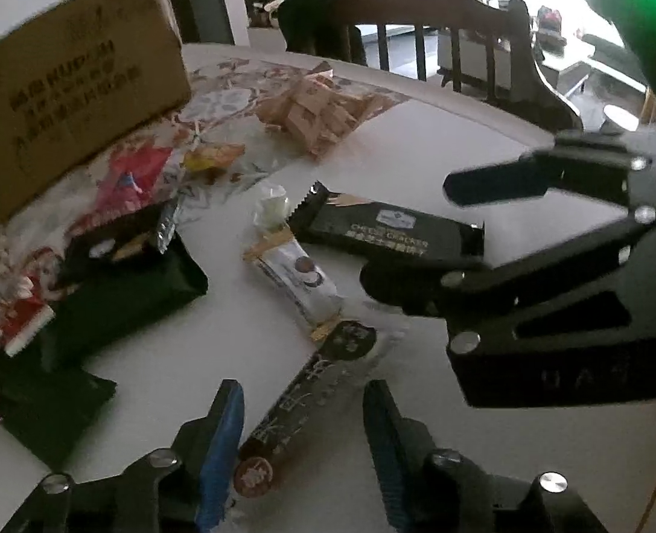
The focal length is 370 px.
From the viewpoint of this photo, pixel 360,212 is 18.0 centimetres away.
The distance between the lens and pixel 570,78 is 151.9 centimetres.
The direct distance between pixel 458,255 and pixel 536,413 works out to 7.5 centimetres.
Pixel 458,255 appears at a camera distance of 15.7 centimetres.
